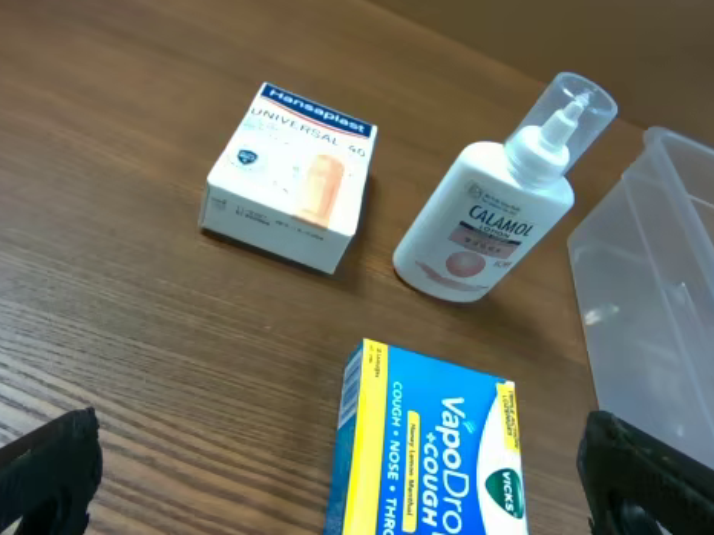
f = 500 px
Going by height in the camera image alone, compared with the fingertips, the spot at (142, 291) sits higher.
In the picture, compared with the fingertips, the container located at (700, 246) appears higher.
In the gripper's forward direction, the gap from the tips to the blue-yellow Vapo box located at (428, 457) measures 7.6 cm.
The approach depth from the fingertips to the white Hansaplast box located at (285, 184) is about 18.3 cm.
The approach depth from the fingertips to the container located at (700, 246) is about 15.7 cm.
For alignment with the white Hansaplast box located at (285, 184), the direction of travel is left.
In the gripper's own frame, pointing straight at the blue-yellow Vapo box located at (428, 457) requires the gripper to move down.
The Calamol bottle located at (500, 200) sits 17.4 cm from the gripper's fingertips.
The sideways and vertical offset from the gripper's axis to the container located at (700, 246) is 18.2 cm right and 3.1 cm down.
